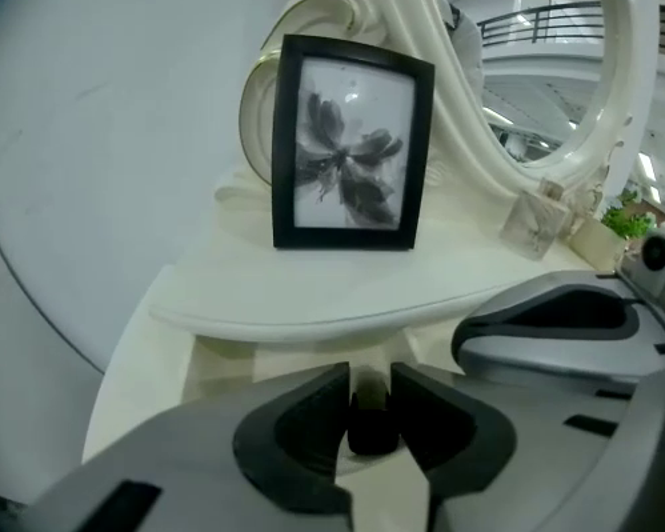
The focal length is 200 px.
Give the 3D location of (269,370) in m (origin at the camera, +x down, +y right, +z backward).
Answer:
(0.085, -0.053, -0.155)

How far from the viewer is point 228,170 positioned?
0.18 m

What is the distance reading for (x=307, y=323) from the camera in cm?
10.9

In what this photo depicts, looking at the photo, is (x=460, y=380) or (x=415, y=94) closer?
(x=460, y=380)

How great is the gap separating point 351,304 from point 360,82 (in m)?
0.15

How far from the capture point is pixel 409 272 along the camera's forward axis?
145mm

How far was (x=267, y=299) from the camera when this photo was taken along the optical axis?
0.391 feet

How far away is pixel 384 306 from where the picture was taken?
0.395 ft

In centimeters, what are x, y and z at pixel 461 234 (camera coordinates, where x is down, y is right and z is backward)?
(-3.9, 15.4, -20.8)

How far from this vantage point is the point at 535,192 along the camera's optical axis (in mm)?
151

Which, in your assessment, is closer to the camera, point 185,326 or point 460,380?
point 460,380

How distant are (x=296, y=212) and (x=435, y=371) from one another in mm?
132

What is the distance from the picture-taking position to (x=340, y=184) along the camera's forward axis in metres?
0.14

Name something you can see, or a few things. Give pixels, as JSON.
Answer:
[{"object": "open drawer", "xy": [227, 370]}]

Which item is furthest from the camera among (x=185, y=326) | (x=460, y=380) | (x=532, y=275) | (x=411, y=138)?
(x=532, y=275)

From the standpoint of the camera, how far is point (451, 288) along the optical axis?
0.13m

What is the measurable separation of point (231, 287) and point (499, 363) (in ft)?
0.48

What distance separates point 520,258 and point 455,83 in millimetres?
207
